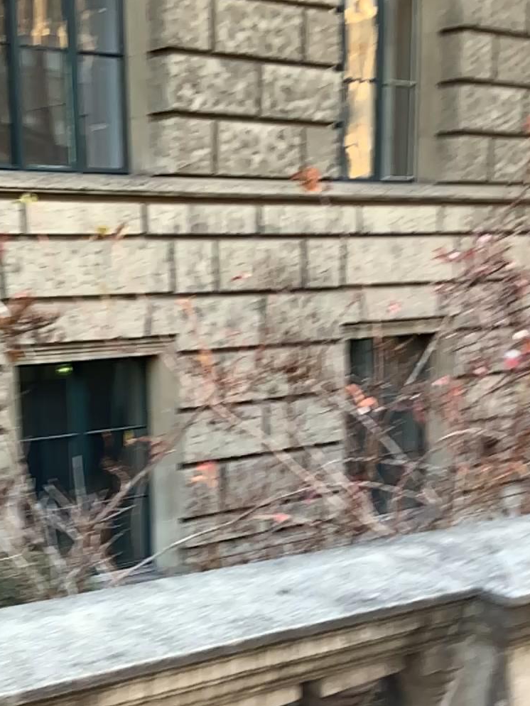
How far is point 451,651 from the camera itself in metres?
2.15

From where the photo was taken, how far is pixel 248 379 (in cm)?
328

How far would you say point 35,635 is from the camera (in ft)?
5.30

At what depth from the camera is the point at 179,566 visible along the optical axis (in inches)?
93.2

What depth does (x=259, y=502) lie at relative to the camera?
288 cm

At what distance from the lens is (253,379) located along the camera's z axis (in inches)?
129

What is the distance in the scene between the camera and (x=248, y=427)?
3.27m

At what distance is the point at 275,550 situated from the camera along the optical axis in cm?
247
